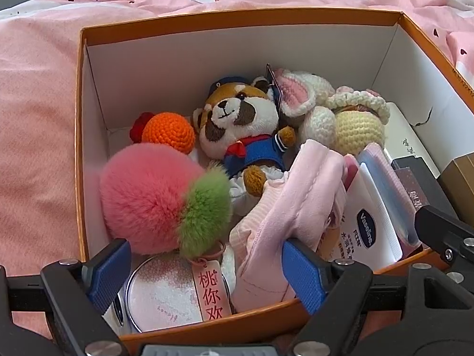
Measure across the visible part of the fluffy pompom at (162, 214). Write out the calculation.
Physical size ≈ 7.2 cm
Edges: (158, 253), (171, 148)
Size in pixels = sqrt((171 - 158)^2 + (253 - 148)^2) = 106 px
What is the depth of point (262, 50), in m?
0.302
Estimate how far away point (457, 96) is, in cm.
24.9
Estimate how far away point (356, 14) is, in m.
0.290
